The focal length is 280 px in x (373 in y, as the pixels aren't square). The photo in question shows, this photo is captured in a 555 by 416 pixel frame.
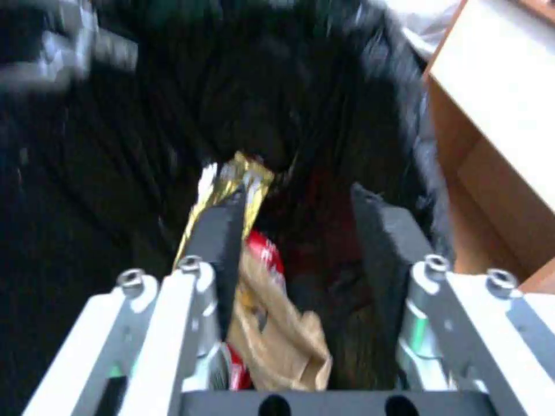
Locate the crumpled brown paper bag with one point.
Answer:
(284, 341)

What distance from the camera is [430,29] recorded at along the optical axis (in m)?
0.658

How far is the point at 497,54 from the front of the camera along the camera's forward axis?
0.506 metres

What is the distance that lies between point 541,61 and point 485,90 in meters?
0.082

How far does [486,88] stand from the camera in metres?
0.522

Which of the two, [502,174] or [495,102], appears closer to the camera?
[495,102]

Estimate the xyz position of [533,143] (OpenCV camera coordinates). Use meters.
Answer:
(0.415, -0.079, 0.454)

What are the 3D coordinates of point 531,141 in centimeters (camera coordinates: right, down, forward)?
(41.4, -8.3, 45.8)

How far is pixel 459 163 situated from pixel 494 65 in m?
0.341

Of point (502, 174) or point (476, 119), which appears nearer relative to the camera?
point (476, 119)

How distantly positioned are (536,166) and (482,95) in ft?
0.453

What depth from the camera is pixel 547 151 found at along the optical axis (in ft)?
1.436

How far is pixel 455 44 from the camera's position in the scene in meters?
0.579

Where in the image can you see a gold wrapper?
(232, 179)

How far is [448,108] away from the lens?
699 millimetres

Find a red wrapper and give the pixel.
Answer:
[263,255]

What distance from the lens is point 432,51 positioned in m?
0.668

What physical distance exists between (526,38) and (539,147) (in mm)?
140

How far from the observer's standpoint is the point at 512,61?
19.05 inches
